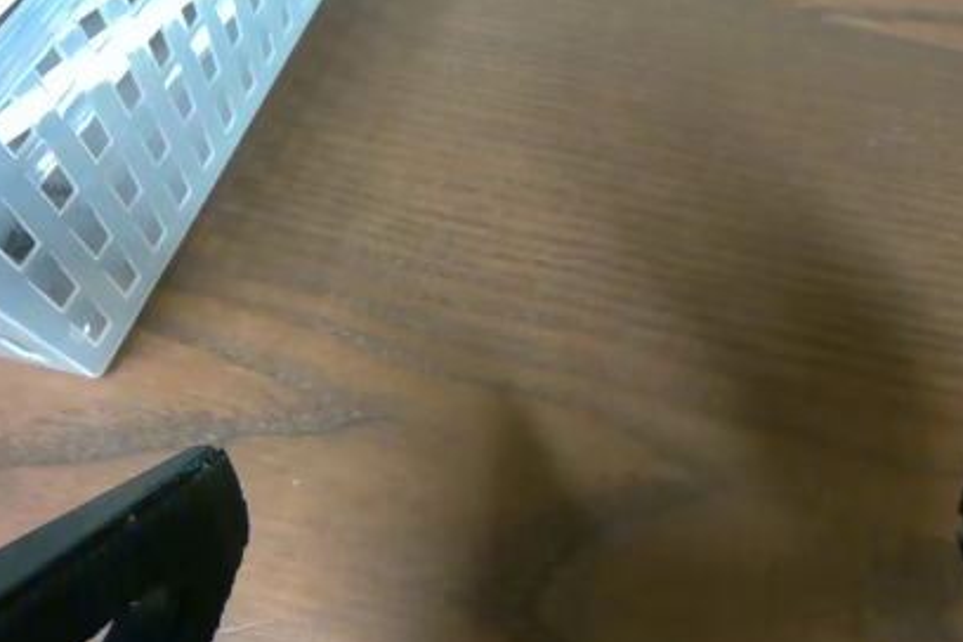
Query: how far to the perforated container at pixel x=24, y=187 from the fingertips
I need it in millimetres.
Result: 128 millimeters
